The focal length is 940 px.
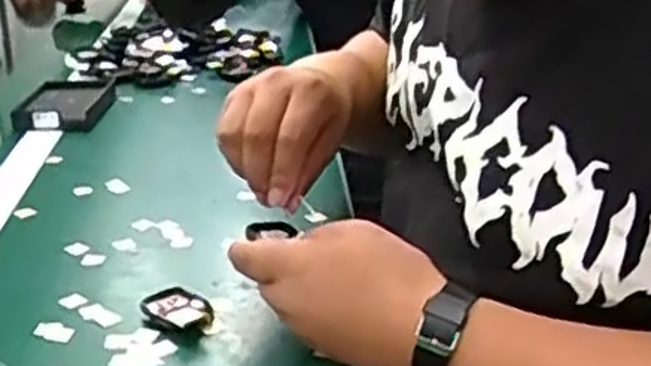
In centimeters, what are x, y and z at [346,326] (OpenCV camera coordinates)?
(1.2, 8.4, 54.8)

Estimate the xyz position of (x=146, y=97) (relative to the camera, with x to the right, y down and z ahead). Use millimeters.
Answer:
(-230, -109, 1198)

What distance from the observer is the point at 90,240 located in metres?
0.755

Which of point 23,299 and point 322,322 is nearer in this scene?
point 322,322

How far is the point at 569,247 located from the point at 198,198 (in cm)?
40.6

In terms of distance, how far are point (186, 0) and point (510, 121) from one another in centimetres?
21.5

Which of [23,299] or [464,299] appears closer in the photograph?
[464,299]

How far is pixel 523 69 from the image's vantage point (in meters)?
0.562

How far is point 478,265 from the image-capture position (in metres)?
0.593

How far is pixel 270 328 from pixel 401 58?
23.3 centimetres

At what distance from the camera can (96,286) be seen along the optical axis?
67.6 centimetres

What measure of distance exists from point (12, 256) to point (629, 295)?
454mm

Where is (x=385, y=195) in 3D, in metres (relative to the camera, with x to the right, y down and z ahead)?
(0.047, 0.010, 0.752)

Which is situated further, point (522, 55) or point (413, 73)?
point (413, 73)

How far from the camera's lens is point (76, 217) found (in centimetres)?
79.8

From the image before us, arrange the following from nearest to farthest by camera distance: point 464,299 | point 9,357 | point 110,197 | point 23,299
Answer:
1. point 464,299
2. point 9,357
3. point 23,299
4. point 110,197

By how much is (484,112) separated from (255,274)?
0.175 m

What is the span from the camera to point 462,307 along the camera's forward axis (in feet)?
1.696

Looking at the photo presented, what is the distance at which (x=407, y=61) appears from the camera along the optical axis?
70.7 cm

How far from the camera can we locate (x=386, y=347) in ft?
1.795

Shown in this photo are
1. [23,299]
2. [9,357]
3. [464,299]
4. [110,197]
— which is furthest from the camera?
[110,197]

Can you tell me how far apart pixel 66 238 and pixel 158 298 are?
0.527 ft

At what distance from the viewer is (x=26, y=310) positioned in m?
0.639
